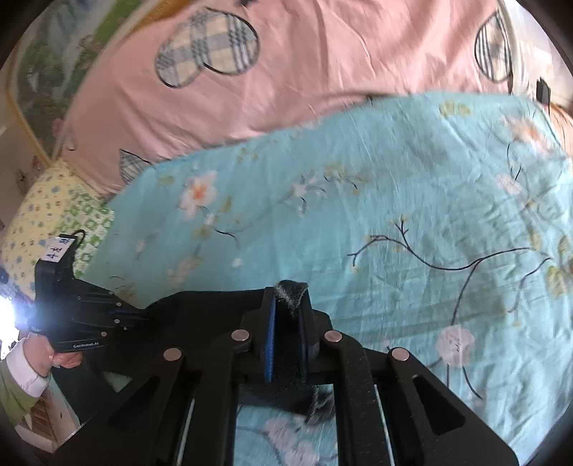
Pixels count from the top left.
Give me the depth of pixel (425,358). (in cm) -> 10.7
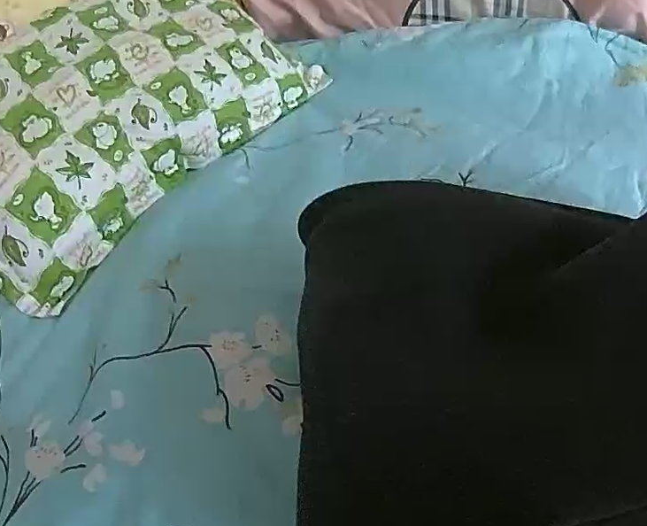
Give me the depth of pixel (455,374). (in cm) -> 15.5
